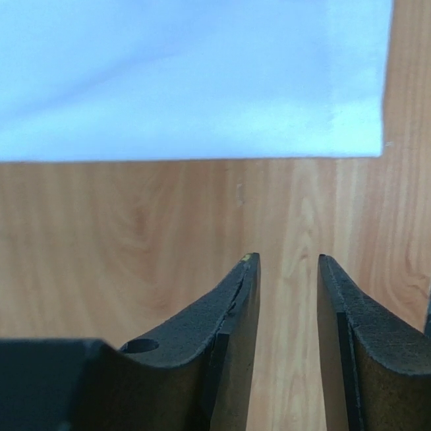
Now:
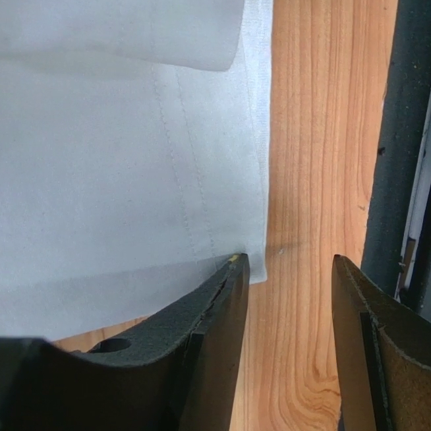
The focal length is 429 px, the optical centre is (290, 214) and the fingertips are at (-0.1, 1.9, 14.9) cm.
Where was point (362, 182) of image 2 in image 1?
out of view
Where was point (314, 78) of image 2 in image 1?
[421, 18]
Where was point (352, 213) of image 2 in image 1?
out of view
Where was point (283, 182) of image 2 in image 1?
[394, 89]
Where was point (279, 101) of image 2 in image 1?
[396, 30]
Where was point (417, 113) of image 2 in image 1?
out of view
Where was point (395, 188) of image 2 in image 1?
out of view
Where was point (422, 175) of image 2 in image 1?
out of view
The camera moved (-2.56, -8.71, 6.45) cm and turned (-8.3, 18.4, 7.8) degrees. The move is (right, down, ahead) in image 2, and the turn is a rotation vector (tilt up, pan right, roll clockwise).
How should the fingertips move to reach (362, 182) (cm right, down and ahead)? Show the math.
Same point in image 1: out of view, so can't triangulate
Estimated depth: about 16.6 cm
Right of the camera = (x - centre x) * depth / focal length = (362 - 290) * 16.6 / 429 = 2.8 cm
Down from the camera = (y - centre y) * depth / focal length = (182 - 214) * 16.6 / 429 = -1.2 cm
From the fingertips = (right, down, depth) - fingertips = (2.8, -1.2, 16.6) - (-0.1, 1.9, 14.9) = (2.9, -3.1, 1.7) cm
Between the fingers? no
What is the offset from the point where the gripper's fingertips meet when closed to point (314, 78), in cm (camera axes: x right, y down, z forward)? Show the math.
Same point in image 1: (421, 18)
Lens distortion: small
Corrected for the turn = (421, 18) rotated by (8.3, -18.4, -7.8) degrees = (251, -62)
Disparity in y = -62 - 78 = -140 px
Pixels from centre = -62 - 214 = -276 px
Depth = (focal length * move down - pixels from centre * move ahead) / disparity = (429 * (-8.71) - (-276) * 6.45) / (-140) = (-3736.59 - (-1780.2)) / (-140) = -1956.39 / (-140) = 14.0 cm
Right of the camera = (x - centre x) * depth / focal length = (314 - 290) * 14.0 / 429 = 0.8 cm
Down from the camera = (y - centre y) * depth / focal length = (78 - 214) * 14.0 / 429 = -4.4 cm
From the fingertips = (right, down, depth) - fingertips = (0.8, -4.4, 14.0) - (-0.1, 1.9, 14.9) = (0.9, -6.3, -0.9) cm
Between the fingers? no
